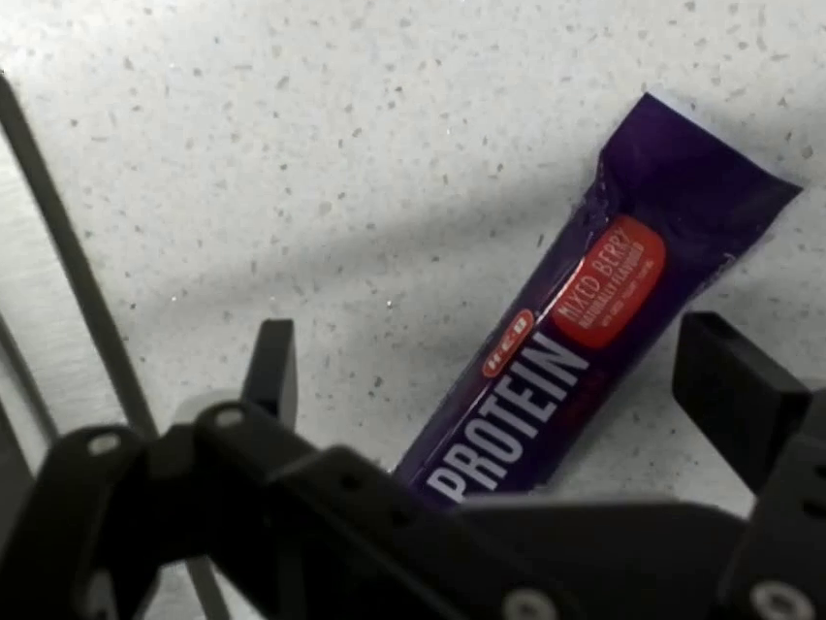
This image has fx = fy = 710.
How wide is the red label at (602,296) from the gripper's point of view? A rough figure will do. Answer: 0.02 metres
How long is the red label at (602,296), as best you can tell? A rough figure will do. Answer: 0.04 metres
